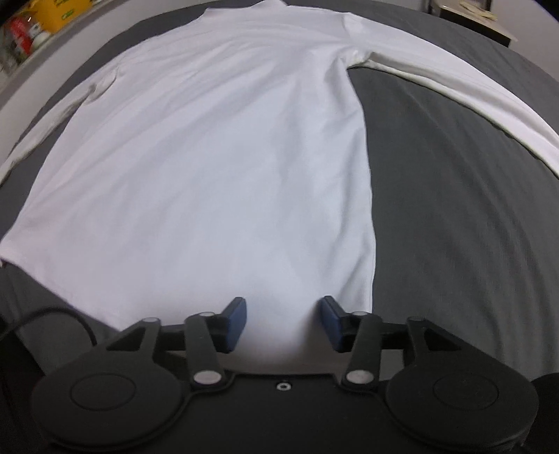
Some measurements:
Question: What's the depth of the spot at pixel <327, 166> in this frame?
Answer: The spot at pixel <327, 166> sits about 7.7 inches away.

Question: Which of these two is further from the camera: the spot at pixel <362, 56>, the spot at pixel <431, 302>?
Answer: That would be the spot at pixel <362, 56>.

Question: Tell me the distance from the viewpoint to the spot at pixel <311, 119>.
Answer: Estimated at 8.4 inches.

Question: Which is farther away in this picture, the spot at pixel <436, 303> or the spot at pixel <131, 140>?
Answer: It would be the spot at pixel <131, 140>.

Question: Measure how far the spot at pixel <311, 119> and the spot at pixel <362, 56> are from each other.
Answer: Best guess: 5.9 inches.

Question: Estimate how far from the lens the spot at pixel <158, 202> is.
Answer: It's roughly 7.6 inches from the lens.

